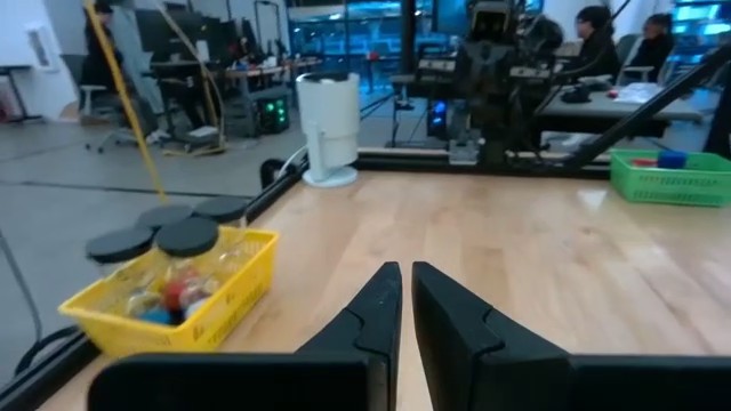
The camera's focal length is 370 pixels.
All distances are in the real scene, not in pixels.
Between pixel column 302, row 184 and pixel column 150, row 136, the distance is 4.166 m.
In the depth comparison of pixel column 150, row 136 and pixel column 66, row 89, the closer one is pixel column 150, row 136.
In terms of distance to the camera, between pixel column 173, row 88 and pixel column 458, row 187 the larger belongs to pixel column 173, row 88.
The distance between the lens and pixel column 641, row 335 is 0.313 m.
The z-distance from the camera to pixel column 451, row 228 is 0.505 m.
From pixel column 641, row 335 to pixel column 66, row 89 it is 6.314 m.
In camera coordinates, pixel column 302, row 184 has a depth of 0.678 m.
